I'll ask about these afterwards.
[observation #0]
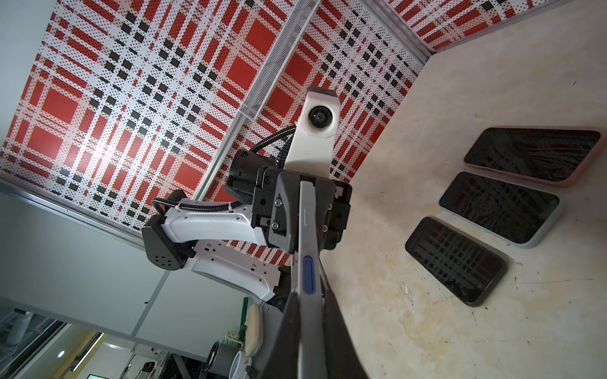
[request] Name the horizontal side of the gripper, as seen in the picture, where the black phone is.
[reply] right
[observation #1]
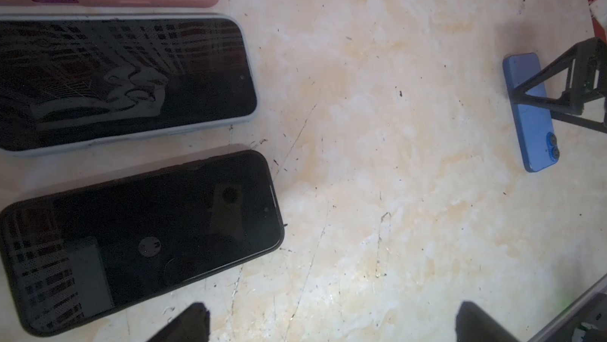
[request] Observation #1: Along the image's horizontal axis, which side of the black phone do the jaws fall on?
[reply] right
